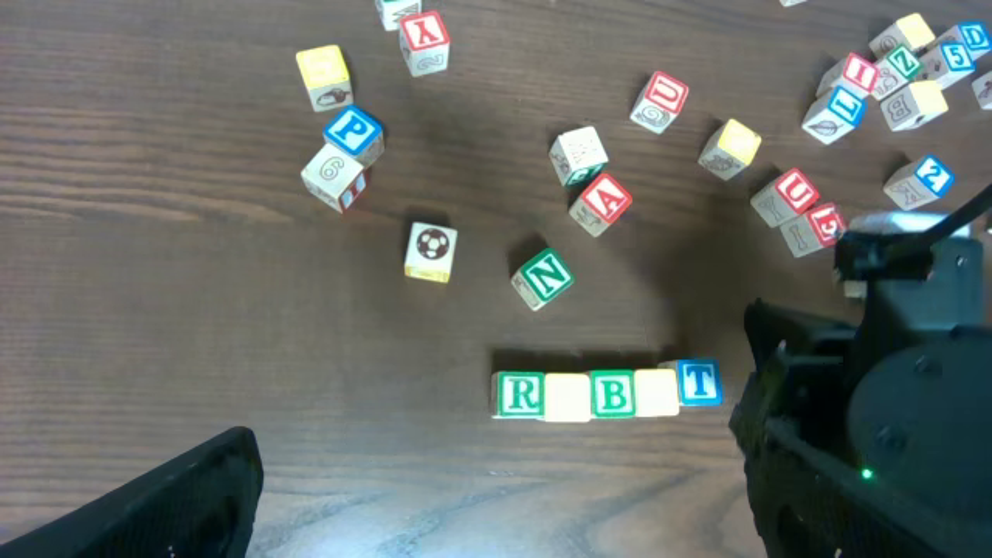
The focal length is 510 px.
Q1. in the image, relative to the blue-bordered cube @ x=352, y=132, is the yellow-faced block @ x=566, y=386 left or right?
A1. right

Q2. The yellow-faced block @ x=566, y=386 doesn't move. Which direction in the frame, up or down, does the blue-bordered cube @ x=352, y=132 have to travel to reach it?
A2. down

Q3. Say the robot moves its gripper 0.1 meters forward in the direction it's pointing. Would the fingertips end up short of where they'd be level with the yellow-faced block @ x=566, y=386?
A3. yes

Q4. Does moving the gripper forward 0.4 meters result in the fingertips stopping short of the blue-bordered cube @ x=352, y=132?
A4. no

